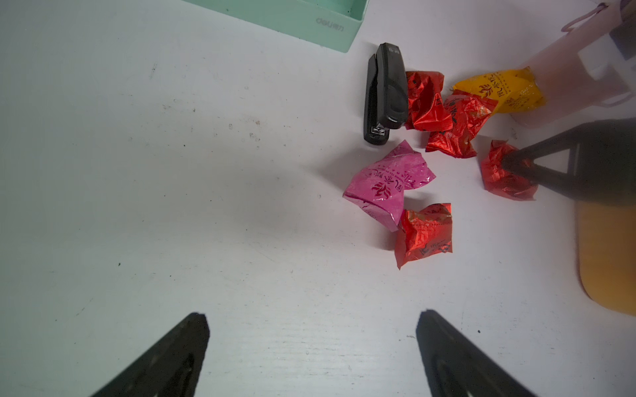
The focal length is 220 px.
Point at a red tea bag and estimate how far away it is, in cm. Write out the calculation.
Location: (429, 117)
Edges: (429, 71), (429, 130)
Size in pixels = 130 - 71 = 59 px
Actual size ≈ 6.2 cm
Depth = focal length × actual size / size in pixels = 220 × 6.2 / 59 = 23.1 cm
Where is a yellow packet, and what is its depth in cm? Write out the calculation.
Location: (511, 87)
Edges: (496, 71), (501, 112)
Size in pixels = √((501 - 496)² + (112 - 71)²) = 41 px
Actual size ≈ 5.4 cm
Depth = focal length × actual size / size in pixels = 220 × 5.4 / 41 = 29.0 cm
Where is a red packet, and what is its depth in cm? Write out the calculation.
Location: (425, 233)
Edges: (396, 240), (451, 228)
Size in pixels = √((451 - 396)² + (240 - 228)²) = 56 px
Actual size ≈ 5.6 cm
Depth = focal length × actual size / size in pixels = 220 × 5.6 / 56 = 22.0 cm
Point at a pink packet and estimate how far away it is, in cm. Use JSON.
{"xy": [400, 172], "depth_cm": 19.5}
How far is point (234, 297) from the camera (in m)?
0.204
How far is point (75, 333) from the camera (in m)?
0.174
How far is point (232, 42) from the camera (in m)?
0.243
